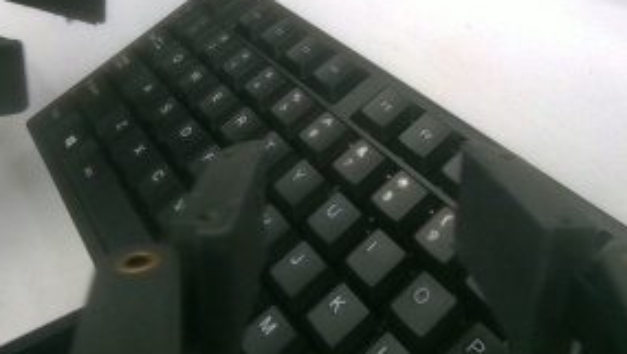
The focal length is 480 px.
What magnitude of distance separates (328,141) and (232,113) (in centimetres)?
4.6

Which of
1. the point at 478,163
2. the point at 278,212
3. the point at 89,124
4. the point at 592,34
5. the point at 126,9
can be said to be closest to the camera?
the point at 478,163

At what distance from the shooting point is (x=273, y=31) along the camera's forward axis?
20.6cm

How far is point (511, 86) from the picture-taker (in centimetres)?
18.7

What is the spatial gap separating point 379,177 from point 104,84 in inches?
5.65

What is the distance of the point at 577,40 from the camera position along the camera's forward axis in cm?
19.1

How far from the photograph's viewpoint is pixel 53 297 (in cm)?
19.0

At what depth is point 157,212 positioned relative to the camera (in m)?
0.174

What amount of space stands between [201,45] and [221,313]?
0.172 meters

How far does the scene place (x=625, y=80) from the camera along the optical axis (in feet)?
0.576

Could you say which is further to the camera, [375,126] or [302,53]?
[302,53]

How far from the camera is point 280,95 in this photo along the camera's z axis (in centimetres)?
18.7

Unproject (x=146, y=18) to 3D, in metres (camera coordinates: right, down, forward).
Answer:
(-0.099, -0.094, 0.278)

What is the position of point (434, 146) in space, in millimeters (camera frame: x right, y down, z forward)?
(39, -10, 154)

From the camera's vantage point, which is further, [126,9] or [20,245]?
[126,9]

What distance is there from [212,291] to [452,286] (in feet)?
0.272

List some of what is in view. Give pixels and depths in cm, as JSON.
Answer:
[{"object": "keys", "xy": [337, 220], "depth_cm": 15.1}]

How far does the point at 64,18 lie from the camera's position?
0.301 meters
